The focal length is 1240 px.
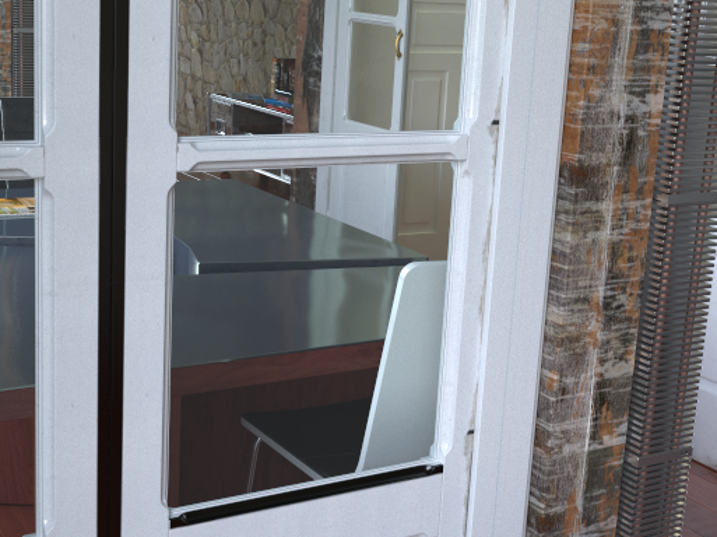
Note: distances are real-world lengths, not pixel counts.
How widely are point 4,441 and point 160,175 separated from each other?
34cm

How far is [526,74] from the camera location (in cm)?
159

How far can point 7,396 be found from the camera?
1.36 metres

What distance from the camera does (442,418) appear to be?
66.3 inches

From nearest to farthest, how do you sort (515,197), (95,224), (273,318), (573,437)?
1. (95,224)
2. (273,318)
3. (515,197)
4. (573,437)

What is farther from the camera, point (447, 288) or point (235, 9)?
point (447, 288)

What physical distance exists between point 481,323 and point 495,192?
181 millimetres

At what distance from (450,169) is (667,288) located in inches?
16.0

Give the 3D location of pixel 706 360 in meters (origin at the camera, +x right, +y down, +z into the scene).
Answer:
(1.02, 0.27, 3.62)

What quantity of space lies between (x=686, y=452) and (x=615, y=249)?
367 mm

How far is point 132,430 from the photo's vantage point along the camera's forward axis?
56.2 inches

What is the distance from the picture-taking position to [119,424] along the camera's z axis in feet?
4.65

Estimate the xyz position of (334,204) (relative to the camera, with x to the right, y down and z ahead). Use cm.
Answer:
(-3, -8, 152)

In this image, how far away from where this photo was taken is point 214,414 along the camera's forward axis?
4.91 feet

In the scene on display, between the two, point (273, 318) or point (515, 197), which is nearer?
point (273, 318)

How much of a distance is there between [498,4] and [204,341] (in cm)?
56

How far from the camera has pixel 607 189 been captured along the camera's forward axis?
170 cm

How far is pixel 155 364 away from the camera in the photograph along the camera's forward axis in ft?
4.67

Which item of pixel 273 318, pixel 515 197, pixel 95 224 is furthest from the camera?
pixel 515 197

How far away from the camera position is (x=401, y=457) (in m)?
1.67

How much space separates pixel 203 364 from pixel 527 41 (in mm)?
579

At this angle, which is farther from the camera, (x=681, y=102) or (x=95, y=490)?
(x=681, y=102)

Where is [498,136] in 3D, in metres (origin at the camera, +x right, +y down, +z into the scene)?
(0.18, -0.17, 1.60)
